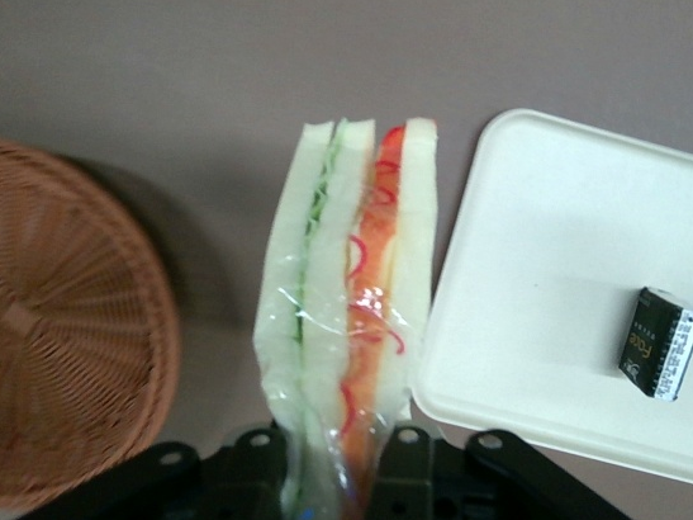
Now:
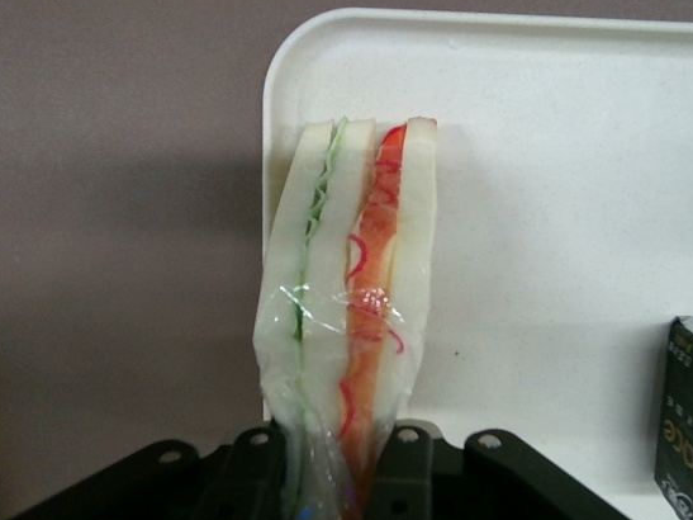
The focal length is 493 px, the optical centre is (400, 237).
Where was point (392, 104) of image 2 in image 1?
[534, 154]
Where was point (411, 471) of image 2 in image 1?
on the gripper
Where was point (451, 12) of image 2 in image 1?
[573, 117]
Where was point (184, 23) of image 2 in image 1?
[440, 90]
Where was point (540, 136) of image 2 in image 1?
[601, 186]
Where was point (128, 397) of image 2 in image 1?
hidden
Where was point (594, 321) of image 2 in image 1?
[605, 282]
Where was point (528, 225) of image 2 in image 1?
[585, 228]
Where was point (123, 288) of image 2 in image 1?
hidden
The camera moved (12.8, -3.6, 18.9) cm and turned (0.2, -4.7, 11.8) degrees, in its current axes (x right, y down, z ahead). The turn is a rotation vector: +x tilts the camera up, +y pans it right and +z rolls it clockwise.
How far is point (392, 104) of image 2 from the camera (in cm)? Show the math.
Match in image 1: (534, 154)
Lens distortion: small
Corrected for the turn = (534, 154) rotated by (-0.2, 4.7, -11.8) degrees = (558, 123)
Shift in x = 558 − 392 = 166 px
Pixels from centre = 558 − 400 = 158 px
Depth = (focal length × move right − pixels from centre × move ahead) / shift = (493 × 12.8 − 158 × 18.9) / 166 = (6310.4 − 2986.2) / 166 = 3324.2 / 166 = 20.0 cm
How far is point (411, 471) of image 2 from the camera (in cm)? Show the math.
Match in image 1: it moves with the camera, so can't triangulate
Depth ≈ 9.8 cm
